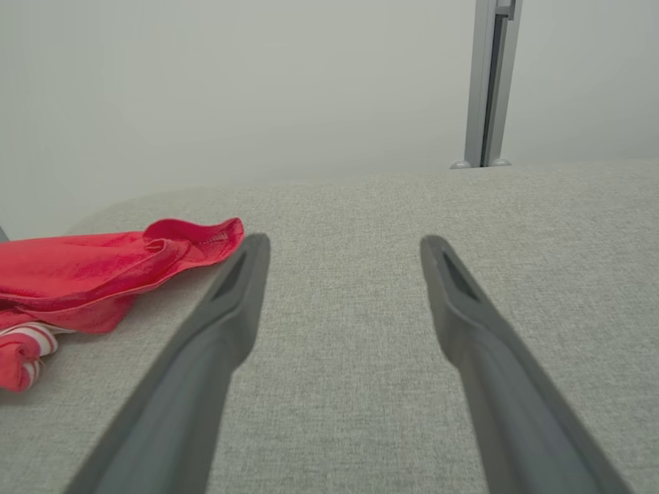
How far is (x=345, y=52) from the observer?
1.917 ft

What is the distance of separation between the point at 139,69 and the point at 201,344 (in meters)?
0.699

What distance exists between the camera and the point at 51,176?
0.772 metres

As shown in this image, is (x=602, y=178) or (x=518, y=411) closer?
(x=518, y=411)

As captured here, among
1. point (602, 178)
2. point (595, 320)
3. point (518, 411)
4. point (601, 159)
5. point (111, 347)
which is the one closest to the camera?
point (518, 411)

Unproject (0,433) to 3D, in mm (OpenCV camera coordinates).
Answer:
(-175, 99, 219)

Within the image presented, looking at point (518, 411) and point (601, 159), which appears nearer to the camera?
point (518, 411)

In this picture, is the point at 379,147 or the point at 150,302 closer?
the point at 150,302

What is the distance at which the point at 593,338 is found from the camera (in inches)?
7.92

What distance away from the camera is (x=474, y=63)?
57.5 centimetres

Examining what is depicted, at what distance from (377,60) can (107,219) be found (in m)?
0.436

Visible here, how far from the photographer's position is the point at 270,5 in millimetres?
557

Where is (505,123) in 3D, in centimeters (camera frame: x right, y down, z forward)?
(29.8, -20.9, 62.8)

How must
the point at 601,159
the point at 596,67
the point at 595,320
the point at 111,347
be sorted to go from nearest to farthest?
the point at 595,320 → the point at 111,347 → the point at 596,67 → the point at 601,159

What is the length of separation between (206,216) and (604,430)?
328mm

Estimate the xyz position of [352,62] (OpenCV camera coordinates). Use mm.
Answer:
(35, -290, 592)

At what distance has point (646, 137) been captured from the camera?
610 mm

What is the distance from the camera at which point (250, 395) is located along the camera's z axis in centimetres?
21.0

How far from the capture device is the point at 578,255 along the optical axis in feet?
0.829

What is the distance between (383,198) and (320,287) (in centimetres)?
12.7

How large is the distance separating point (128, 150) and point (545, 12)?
73.1cm

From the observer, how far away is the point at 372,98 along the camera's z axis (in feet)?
2.038

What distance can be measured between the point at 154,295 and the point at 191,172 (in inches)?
19.81
